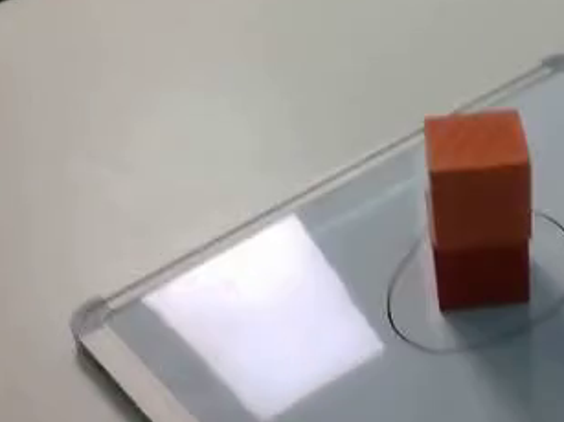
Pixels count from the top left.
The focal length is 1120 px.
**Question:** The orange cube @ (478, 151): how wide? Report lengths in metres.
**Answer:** 0.048 metres

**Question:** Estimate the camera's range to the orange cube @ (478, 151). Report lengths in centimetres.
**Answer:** Roughly 54.7 centimetres.

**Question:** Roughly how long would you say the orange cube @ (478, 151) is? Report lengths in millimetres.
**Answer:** It's 68 millimetres long.

